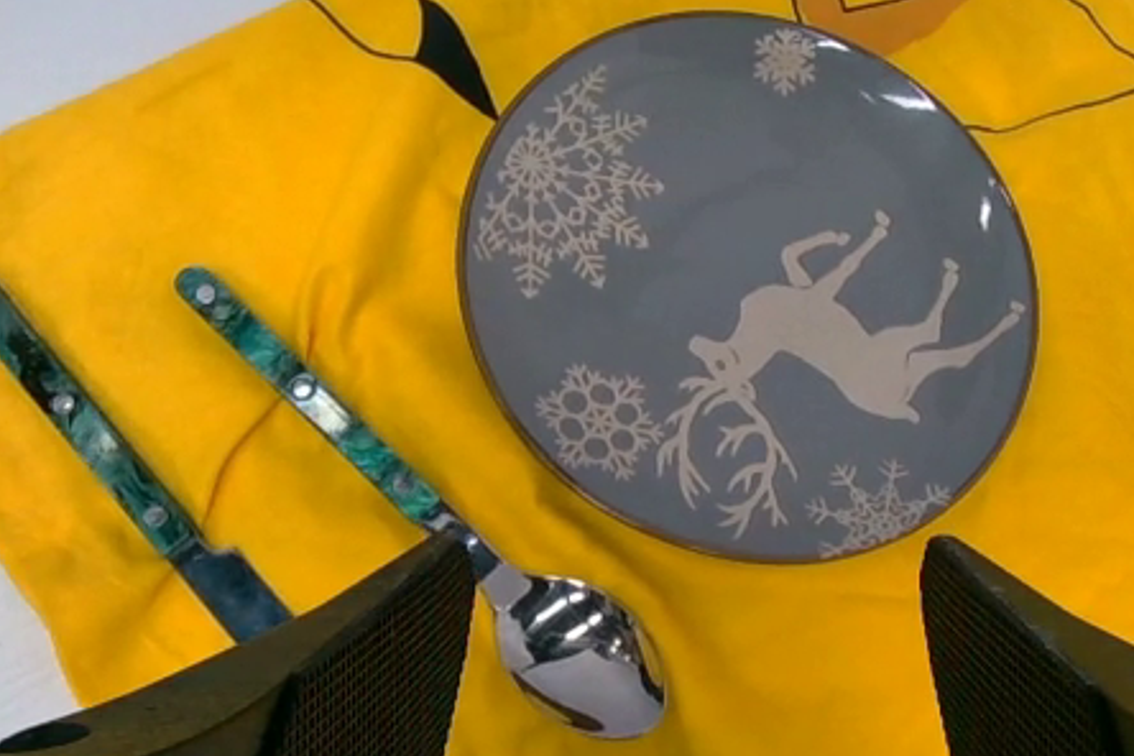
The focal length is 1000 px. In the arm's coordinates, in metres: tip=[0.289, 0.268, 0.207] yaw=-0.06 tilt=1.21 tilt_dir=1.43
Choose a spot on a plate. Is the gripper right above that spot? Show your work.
Plate: at (752, 302)
Going straight down, the gripper lands at: (580, 669)
Gap right in the picture ≈ 0.057 m
Gap up in the picture ≈ 0.136 m
Picture right, in the arm's axes = (cos(yaw), sin(yaw)) = (cos(-0.06), sin(-0.06)) = (0.998, -0.060)
Picture up, in the arm's axes = (-sin(yaw), cos(yaw)) = (0.060, 0.998)
Move = gap right × picture right + gap up × picture up = 0.057 × (0.998, -0.060) + 0.136 × (0.060, 0.998) = (0.065, 0.132) m
New position = tip + move = (0.289, 0.268) + (0.065, 0.132) = (0.354, 0.400) m
Length of the move = √(0.065² + 0.132²) = 0.147 m
Lined up (within 0.02 m)? 0.147 ≥ 0.02, so no
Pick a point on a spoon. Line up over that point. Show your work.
Spoon: at (578, 652)
Going straight down, the gripper lands at: (580, 669)
Gap right in the picture ≈ 0.000 m
Gap up in the picture ≈ 0.005 m
Picture right, in the arm's axes = (cos(yaw), sin(yaw)) = (cos(-0.06), sin(-0.06)) = (0.998, -0.060)
Picture up, in the arm's axes = (-sin(yaw), cos(yaw)) = (0.060, 0.998)
Move = gap right × picture right + gap up × picture up = 0.000 × (0.998, -0.060) + 0.005 × (0.060, 0.998) = (0.000, 0.005) m
New position = tip + move = (0.289, 0.268) + (0.000, 0.005) = (0.289, 0.273) m
Length of the move = √(0.000² + 0.005²) = 0.005 m
Already lined up (within 0.02 m)? 0.005 < 0.02, so yes
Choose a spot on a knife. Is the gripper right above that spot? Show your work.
Knife: at (236, 596)
Going straight down, the gripper lands at: (580, 669)
Gap right in the picture ≈ -0.105 m
Gap up in the picture ≈ 0.020 m
Picture right, in the arm's axes = (cos(yaw), sin(yaw)) = (cos(-0.06), sin(-0.06)) = (0.998, -0.060)
Picture up, in the arm's axes = (-sin(yaw), cos(yaw)) = (0.060, 0.998)
Move = gap right × picture right + gap up × picture up = -0.105 × (0.998, -0.060) + 0.020 × (0.060, 0.998) = (-0.104, 0.026) m
New position = tip + move = (0.289, 0.268) + (-0.104, 0.026) = (0.185, 0.294) m
Length of the move = √((-0.104)² + 0.026²) = 0.107 m
Lined up (within 0.02 m)? 0.107 ≥ 0.02, so no
